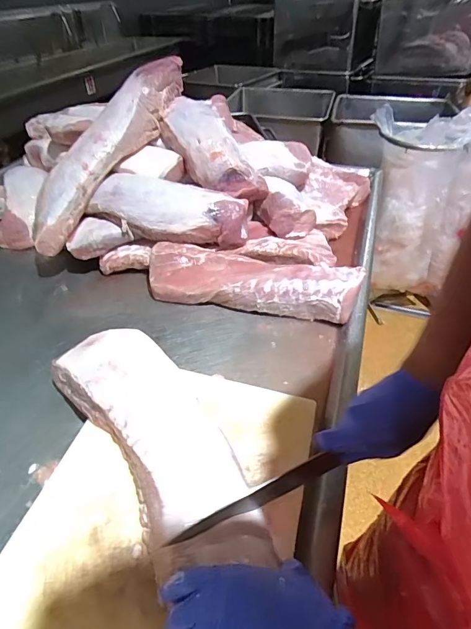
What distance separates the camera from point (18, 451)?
1.814 feet

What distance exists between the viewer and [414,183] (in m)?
1.619

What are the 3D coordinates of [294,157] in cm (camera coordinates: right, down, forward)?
(14.0, -37.0, 95.2)

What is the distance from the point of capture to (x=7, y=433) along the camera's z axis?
1.889ft

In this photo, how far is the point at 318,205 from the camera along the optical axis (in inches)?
38.11

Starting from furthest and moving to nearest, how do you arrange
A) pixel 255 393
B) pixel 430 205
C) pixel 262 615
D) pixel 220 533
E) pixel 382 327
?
pixel 382 327 > pixel 430 205 > pixel 255 393 > pixel 220 533 > pixel 262 615

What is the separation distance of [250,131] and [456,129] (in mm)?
957

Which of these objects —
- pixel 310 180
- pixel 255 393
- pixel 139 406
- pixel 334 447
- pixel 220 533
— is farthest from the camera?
pixel 310 180

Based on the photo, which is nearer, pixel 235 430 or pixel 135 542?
pixel 135 542

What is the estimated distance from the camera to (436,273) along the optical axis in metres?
1.871

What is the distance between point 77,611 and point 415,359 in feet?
1.397

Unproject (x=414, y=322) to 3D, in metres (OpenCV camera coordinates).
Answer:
(0.858, 0.037, 1.929)

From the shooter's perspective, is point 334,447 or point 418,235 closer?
point 334,447

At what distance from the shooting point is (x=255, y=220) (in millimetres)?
942

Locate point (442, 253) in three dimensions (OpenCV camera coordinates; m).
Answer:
(0.949, -0.280, 1.848)

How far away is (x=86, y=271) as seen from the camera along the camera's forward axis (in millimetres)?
882

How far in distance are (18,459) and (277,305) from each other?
0.471m

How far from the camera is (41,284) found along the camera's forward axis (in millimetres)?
854

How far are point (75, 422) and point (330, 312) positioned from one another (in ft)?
1.486

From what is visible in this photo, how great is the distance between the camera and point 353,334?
0.693 m

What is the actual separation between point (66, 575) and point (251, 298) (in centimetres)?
48.8

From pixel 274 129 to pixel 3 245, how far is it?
5.895ft
